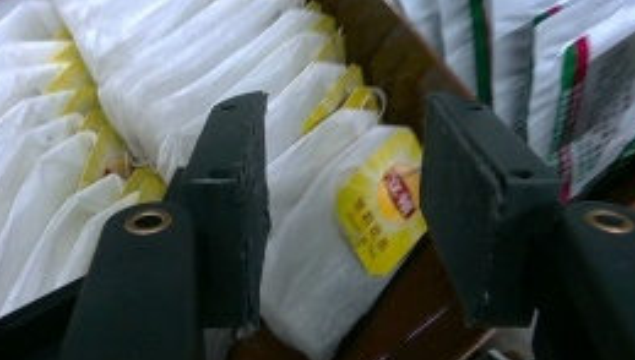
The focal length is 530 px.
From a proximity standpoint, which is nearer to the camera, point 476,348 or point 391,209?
point 476,348

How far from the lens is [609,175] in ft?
0.43

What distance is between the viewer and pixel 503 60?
0.12m

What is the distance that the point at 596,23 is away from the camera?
120 mm

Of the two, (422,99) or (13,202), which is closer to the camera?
(13,202)

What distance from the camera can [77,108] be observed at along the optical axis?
0.12 m

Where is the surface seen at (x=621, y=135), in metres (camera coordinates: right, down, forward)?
(0.069, -0.010, 0.121)

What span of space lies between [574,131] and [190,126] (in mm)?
99

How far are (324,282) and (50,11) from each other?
92mm

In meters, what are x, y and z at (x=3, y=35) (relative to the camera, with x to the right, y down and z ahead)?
(-0.073, -0.034, 0.120)

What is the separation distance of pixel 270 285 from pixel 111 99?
0.183 ft

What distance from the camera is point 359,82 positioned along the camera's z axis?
141 millimetres

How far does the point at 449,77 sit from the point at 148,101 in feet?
0.23

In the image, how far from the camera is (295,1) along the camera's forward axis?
0.451 ft

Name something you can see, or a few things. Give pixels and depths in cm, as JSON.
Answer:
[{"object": "yellow tag", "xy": [342, 216], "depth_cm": 12.9}]

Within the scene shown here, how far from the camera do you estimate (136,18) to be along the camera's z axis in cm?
12.4

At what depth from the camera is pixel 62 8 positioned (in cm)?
12.3

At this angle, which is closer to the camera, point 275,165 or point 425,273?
point 275,165
